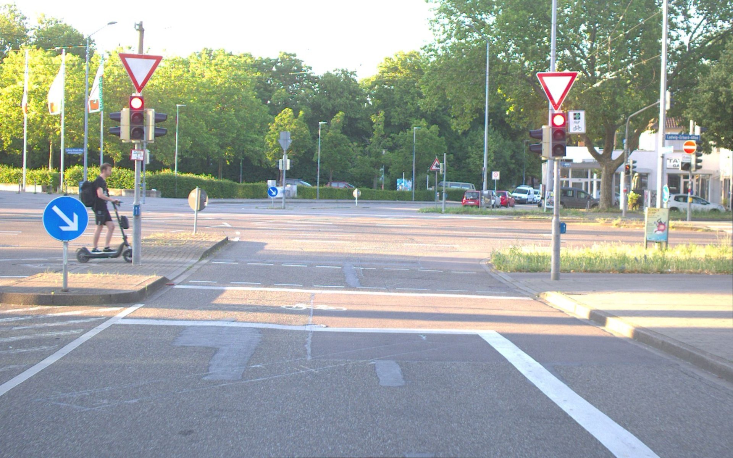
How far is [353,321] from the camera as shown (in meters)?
16.2

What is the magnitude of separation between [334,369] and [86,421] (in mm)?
3216

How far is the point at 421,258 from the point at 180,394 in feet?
67.2

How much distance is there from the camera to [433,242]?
120 feet

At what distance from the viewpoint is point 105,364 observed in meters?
11.6

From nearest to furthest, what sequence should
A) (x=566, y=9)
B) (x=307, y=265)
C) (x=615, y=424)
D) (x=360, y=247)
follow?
(x=615, y=424)
(x=307, y=265)
(x=360, y=247)
(x=566, y=9)

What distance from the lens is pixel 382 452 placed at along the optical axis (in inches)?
312

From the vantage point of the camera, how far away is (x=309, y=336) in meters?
14.3

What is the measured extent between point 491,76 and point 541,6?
5.44 m

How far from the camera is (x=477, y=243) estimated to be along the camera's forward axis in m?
36.6

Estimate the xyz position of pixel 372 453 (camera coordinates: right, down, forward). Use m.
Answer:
(0.05, 1.39, 7.95)

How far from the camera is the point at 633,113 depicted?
7291 centimetres

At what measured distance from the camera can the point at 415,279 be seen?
24028 mm

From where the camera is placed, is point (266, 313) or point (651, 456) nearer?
point (651, 456)

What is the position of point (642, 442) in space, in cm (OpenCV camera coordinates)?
(177, 138, 834)

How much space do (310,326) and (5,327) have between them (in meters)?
3.48

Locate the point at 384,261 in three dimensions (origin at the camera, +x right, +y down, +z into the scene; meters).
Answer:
(0.44, 0.81, 28.41)

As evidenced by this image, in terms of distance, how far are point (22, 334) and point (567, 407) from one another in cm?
639

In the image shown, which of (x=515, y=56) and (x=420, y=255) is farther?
(x=515, y=56)

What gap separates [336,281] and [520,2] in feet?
184

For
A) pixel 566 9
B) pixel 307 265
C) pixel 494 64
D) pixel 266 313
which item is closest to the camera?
pixel 266 313

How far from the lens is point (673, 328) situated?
49.4ft

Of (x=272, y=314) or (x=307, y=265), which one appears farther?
(x=307, y=265)
